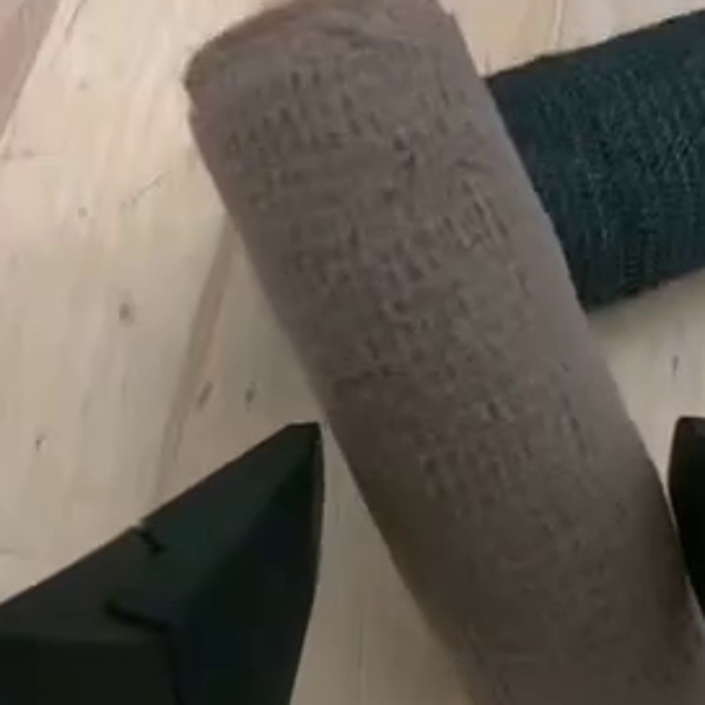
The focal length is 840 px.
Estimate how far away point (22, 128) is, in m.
0.157
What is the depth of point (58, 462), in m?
0.136
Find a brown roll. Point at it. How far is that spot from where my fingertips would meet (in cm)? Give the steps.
Where the fingertips would meet: pixel (494, 455), depth: about 10.9 cm
Brown roll: pixel (361, 159), depth: about 8.2 cm
Forward = object depth - fingertip depth = 8.2 - 10.9 = -2.7 cm
Right of the fingertips: about -1.6 cm
Down from the fingertips: about -3.3 cm
Distance = sqrt(forward^2 + right^2 + down^2) = sqrt((-2.7)^2 + (-1.6)^2 + (-3.3)^2) = 4.6 cm
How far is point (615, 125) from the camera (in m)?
0.136
